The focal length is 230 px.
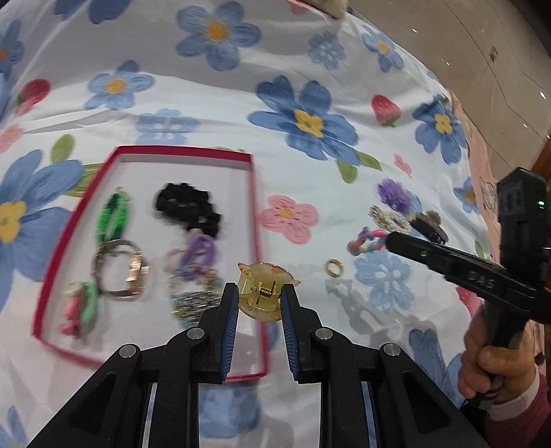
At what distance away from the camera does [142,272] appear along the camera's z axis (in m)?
0.187

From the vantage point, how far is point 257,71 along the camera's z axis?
0.412 metres

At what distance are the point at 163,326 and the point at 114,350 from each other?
52mm

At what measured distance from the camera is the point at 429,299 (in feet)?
0.907

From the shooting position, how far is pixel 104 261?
0.595ft

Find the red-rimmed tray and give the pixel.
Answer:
[251,219]

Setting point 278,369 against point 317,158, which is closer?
point 278,369

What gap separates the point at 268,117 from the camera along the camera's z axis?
1.440ft

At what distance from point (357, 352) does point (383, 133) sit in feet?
2.193

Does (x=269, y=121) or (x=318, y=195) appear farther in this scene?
(x=269, y=121)

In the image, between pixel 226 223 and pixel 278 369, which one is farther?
pixel 226 223

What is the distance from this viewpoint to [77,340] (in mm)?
122

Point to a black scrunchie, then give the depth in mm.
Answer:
(189, 207), 237 mm

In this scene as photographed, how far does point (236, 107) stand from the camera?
41.4 centimetres

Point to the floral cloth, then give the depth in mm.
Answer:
[195,102], 376 mm

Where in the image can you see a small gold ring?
[333,266]

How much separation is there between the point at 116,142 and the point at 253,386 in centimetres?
38.2

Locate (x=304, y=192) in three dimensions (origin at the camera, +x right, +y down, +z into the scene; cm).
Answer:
(4.4, -4.7, 33.5)

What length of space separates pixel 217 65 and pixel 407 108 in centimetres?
56.6

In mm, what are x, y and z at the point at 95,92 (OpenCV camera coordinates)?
(-340, -263, 282)

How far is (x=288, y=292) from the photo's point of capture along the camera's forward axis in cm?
10.6
